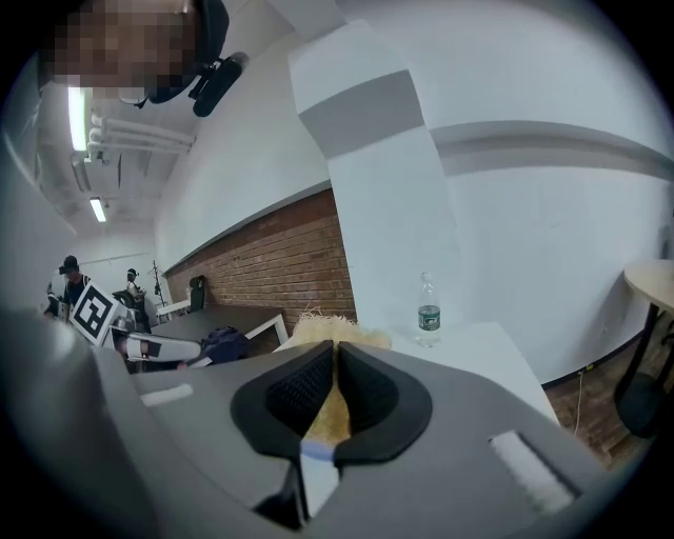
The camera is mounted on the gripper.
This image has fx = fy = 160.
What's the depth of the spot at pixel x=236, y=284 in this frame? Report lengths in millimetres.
~1364 mm
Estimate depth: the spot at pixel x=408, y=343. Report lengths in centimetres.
~46.7 cm
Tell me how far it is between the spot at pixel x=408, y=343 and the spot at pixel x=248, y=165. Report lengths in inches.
~50.9 in
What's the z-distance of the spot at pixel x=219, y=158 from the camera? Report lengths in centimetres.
~100.8 cm
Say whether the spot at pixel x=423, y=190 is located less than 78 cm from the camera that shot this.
yes
